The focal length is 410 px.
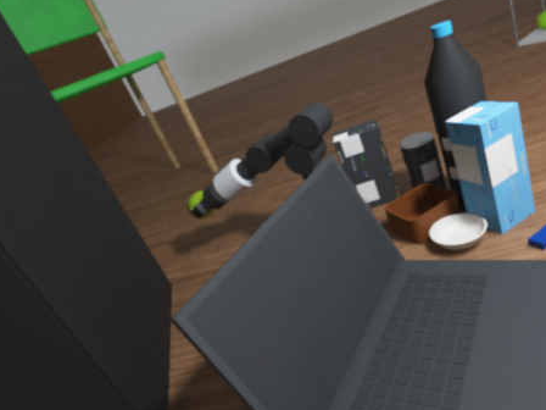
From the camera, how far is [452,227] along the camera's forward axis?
2.163 feet

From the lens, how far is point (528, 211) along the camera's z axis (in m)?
0.613

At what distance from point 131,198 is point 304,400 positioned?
147.9 centimetres

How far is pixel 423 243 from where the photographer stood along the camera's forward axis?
2.194ft

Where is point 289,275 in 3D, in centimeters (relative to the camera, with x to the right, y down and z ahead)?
(2.0, 8.0, 47.7)

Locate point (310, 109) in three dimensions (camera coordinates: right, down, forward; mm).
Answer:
(63, -161, 687)

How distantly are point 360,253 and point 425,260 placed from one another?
120mm

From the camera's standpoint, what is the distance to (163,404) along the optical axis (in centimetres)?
58.2

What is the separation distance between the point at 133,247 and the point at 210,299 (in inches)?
16.79

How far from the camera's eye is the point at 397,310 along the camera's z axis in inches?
21.42

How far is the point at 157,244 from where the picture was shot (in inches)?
45.95

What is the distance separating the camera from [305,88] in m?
2.546

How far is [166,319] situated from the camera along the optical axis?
0.768 metres

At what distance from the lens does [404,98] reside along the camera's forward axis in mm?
1492

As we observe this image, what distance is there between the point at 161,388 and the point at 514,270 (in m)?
0.510

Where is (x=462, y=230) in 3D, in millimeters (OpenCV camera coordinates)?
(311, 41, 650)
